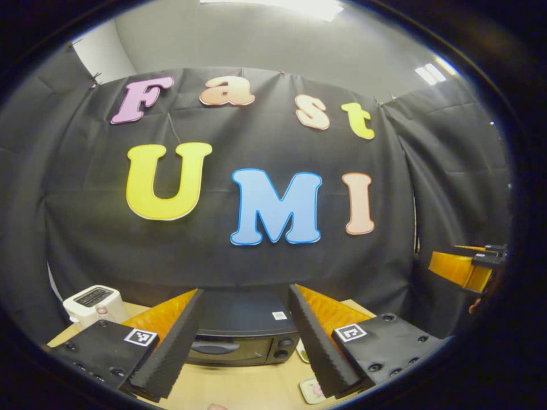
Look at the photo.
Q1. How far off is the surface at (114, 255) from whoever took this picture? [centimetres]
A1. 49.3 cm

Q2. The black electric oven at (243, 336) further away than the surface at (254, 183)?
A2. Nope

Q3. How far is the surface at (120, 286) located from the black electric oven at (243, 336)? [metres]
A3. 0.622 m

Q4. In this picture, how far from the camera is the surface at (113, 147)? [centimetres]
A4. 53.0 cm

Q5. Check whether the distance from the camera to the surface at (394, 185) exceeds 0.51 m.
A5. Yep

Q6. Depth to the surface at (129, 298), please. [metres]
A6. 0.504 m

